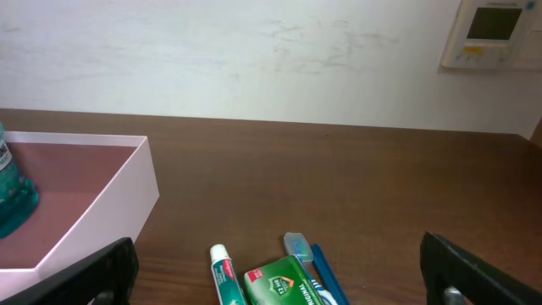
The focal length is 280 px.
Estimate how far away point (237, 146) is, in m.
0.521
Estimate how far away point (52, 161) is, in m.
0.351
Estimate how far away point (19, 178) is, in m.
0.322
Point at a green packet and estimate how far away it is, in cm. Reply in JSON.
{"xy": [277, 283], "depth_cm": 24.0}
